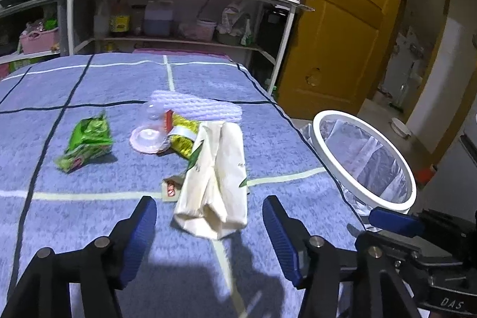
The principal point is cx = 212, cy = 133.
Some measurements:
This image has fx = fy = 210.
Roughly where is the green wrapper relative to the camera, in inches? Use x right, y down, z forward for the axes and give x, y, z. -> (-4.2, -0.1, 6.6)
